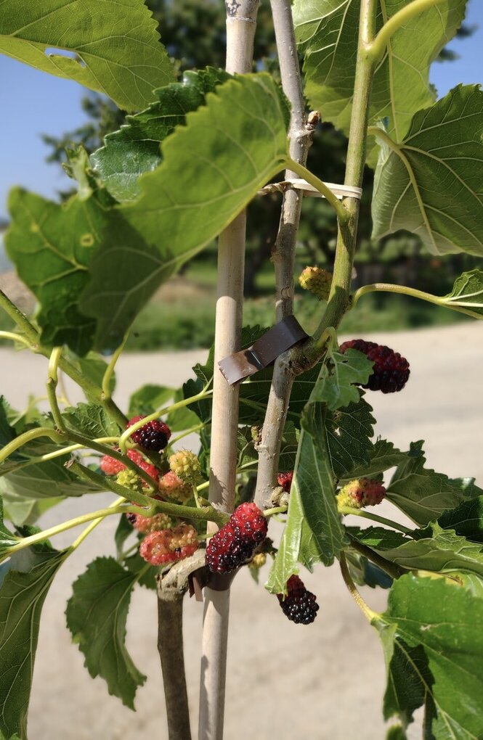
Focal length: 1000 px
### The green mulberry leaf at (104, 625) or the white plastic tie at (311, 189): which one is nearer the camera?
The white plastic tie

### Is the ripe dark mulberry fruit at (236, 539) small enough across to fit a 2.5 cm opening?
Yes

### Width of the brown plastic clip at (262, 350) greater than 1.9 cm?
No

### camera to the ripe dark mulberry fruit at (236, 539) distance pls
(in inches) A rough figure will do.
13 in

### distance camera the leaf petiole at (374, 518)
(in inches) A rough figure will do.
14 in

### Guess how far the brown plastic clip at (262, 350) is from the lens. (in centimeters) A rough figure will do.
32 cm

